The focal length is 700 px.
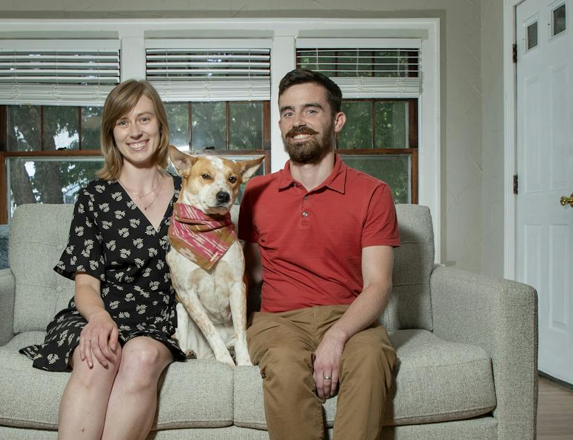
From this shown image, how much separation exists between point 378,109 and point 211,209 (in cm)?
340

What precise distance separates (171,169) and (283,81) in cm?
307

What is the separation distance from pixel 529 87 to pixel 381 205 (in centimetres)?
261

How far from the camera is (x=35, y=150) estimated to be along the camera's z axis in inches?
185

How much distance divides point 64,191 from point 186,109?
1014 mm

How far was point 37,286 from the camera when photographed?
2.06 m

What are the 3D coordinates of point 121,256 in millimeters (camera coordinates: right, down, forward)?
(-437, 96, 1834)

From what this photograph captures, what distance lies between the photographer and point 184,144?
481cm

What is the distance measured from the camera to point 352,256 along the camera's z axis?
189cm

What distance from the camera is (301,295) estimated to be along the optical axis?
187 cm

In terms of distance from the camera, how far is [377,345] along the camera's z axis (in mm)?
1610

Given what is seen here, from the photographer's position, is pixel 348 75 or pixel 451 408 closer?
pixel 451 408

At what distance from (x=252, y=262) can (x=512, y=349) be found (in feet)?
2.46

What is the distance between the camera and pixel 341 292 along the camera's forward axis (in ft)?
6.16

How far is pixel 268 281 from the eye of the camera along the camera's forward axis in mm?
1944

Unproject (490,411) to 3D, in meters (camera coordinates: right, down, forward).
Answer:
(0.49, 0.47, 1.75)

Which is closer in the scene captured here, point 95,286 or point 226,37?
point 95,286

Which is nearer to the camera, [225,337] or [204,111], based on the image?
[225,337]

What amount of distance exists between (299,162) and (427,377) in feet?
2.14

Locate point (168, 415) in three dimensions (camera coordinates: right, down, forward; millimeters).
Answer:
(-272, 454, 1597)

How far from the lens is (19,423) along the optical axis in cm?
156
